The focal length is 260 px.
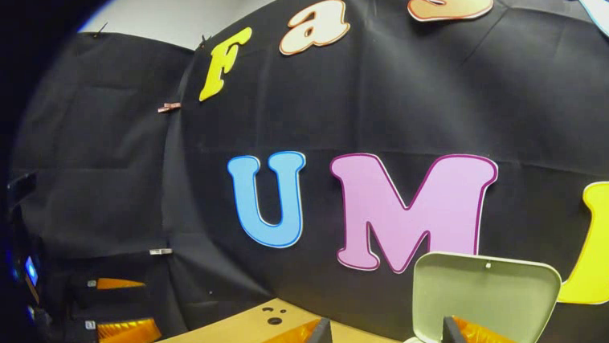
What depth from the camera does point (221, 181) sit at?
91.1 cm

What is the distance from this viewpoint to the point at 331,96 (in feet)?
1.906

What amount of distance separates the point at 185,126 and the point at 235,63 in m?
0.409

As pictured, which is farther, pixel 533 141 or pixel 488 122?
pixel 488 122

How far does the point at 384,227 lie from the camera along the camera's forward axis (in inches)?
19.87

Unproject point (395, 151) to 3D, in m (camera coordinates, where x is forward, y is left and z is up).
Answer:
(0.480, -0.172, 0.047)

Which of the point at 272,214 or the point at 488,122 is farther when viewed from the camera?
the point at 272,214

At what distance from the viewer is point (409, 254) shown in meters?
0.469

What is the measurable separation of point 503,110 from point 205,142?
96.6 cm

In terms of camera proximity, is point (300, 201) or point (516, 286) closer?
point (516, 286)

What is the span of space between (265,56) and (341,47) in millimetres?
288

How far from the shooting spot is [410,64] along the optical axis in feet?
1.478

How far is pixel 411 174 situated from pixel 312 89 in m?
0.340

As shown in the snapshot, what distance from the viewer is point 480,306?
211 mm

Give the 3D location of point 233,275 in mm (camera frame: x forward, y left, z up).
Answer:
(997, 328, -465)

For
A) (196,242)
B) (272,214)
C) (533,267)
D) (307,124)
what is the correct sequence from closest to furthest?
(533,267), (307,124), (272,214), (196,242)

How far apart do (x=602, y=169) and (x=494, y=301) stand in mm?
318

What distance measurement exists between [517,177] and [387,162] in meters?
0.248

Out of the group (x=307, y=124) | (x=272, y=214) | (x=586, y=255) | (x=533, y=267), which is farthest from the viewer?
(x=272, y=214)

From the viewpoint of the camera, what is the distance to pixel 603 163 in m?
0.202

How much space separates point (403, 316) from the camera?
517 mm

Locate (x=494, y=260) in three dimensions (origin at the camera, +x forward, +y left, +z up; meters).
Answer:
(0.202, -0.194, -0.102)

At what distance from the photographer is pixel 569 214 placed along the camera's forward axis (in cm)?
25.1
